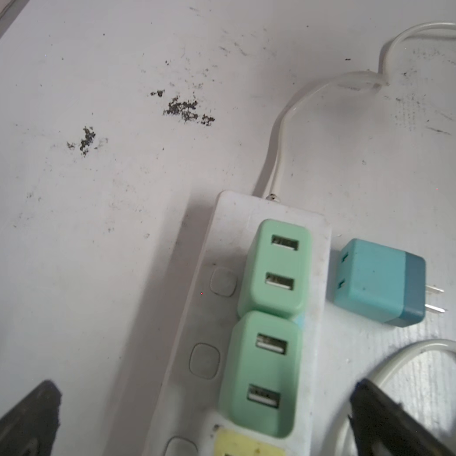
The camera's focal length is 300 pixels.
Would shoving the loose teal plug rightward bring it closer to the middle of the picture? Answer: no
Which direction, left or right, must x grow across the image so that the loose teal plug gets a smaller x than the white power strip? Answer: left
